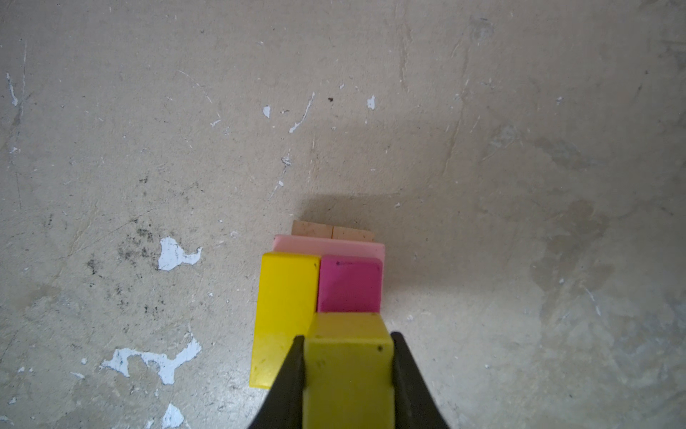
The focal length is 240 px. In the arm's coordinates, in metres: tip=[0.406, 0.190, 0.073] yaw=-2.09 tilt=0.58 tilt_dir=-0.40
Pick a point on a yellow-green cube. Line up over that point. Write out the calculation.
Yellow-green cube: pixel (348, 367)
Going straight down, the gripper lands at: (339, 350)
Offset right in the image ≈ 0.005 m
Offset up in the image ≈ 0.002 m
Image right, in the arm's axes = (cos(yaw), sin(yaw)) = (cos(-2.09), sin(-2.09)) = (-0.496, -0.868)
Image up, in the arm's axes = (-sin(yaw), cos(yaw)) = (0.868, -0.496)
Move = offset right · image right + offset up · image up = 0.005 · (-0.496, -0.868) + 0.002 · (0.868, -0.496) = (-0.001, -0.005) m
Target = tip + move = (0.406, 0.190) + (-0.001, -0.005) = (0.405, 0.185) m
Length of the move = √((-0.001)² + (-0.005)²) = 0.005 m
Lined up to begin with (within 0.02 m)? 0.005 < 0.02, so yes
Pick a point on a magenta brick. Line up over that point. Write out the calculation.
Magenta brick: pixel (348, 284)
Going straight down, the gripper lands at: (339, 350)
Offset right in the image ≈ 0.004 m
Offset up in the image ≈ 0.021 m
Image right, in the arm's axes = (cos(yaw), sin(yaw)) = (cos(-2.09), sin(-2.09)) = (-0.496, -0.868)
Image up, in the arm's axes = (-sin(yaw), cos(yaw)) = (0.868, -0.496)
Move = offset right · image right + offset up · image up = 0.004 · (-0.496, -0.868) + 0.021 · (0.868, -0.496) = (0.016, -0.014) m
Target = tip + move = (0.406, 0.190) + (0.016, -0.014) = (0.422, 0.176) m
Length of the move = √(0.016² + (-0.014)²) = 0.021 m
Lined up to begin with (within 0.02 m)? 0.021 ≥ 0.02, so no
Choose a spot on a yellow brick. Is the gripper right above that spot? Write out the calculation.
Yellow brick: pixel (286, 297)
Going straight down, the gripper lands at: (339, 350)
Offset right in the image ≈ -0.026 m
Offset up in the image ≈ 0.015 m
Image right, in the arm's axes = (cos(yaw), sin(yaw)) = (cos(-2.09), sin(-2.09)) = (-0.496, -0.868)
Image up, in the arm's axes = (-sin(yaw), cos(yaw)) = (0.868, -0.496)
Move = offset right · image right + offset up · image up = -0.026 · (-0.496, -0.868) + 0.015 · (0.868, -0.496) = (0.026, 0.015) m
Target = tip + move = (0.406, 0.190) + (0.026, 0.015) = (0.432, 0.205) m
Length of the move = √(0.026² + 0.015²) = 0.030 m
Lined up (within 0.02 m)? 0.030 ≥ 0.02, so no
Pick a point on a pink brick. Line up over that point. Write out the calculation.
Pink brick: pixel (331, 247)
Going straight down, the gripper lands at: (339, 350)
Offset right in the image ≈ -0.006 m
Offset up in the image ≈ 0.037 m
Image right, in the arm's axes = (cos(yaw), sin(yaw)) = (cos(-2.09), sin(-2.09)) = (-0.496, -0.868)
Image up, in the arm's axes = (-sin(yaw), cos(yaw)) = (0.868, -0.496)
Move = offset right · image right + offset up · image up = -0.006 · (-0.496, -0.868) + 0.037 · (0.868, -0.496) = (0.035, -0.013) m
Target = tip + move = (0.406, 0.190) + (0.035, -0.013) = (0.441, 0.177) m
Length of the move = √(0.035² + (-0.013)²) = 0.037 m
Lined up to begin with (within 0.02 m)? 0.037 ≥ 0.02, so no
